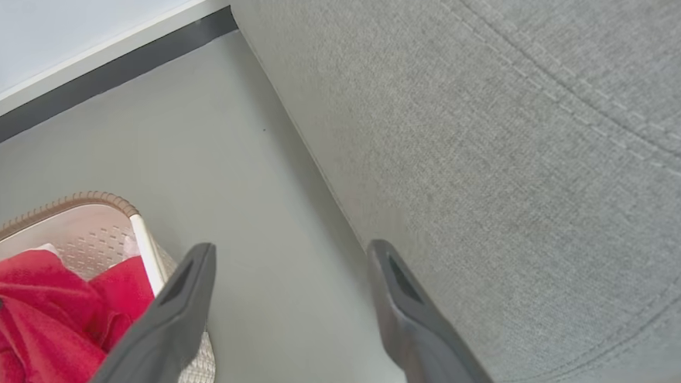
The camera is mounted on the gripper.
As seen in the photo, which lies farther from the camera: the clothing at pixel x=42, y=323 or the spot at x=634, y=47?
=> The clothing at pixel x=42, y=323
Quick check: how far is the spot at x=3, y=178 from the clothing at pixel x=42, y=323 (inches)?
=> 15.5 inches
Quick one: the spot at x=547, y=145 nearer the lens than the spot at x=418, y=196?
=> Yes
What's the distance to the spot at x=225, y=252 from the camera position (inches)?
=> 16.9 inches
Is the spot at x=2, y=193 at less than 30 inches from the camera?
=> Yes
